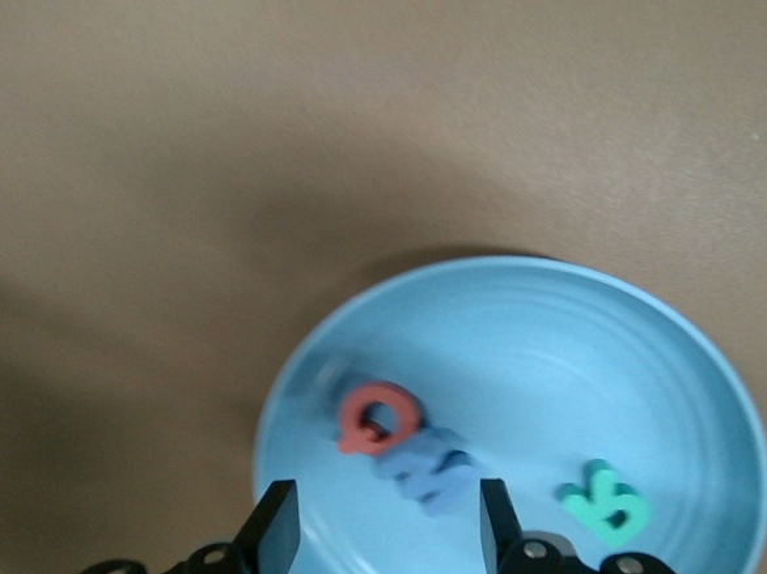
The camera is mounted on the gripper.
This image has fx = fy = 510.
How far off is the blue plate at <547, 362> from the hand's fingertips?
0.082 m
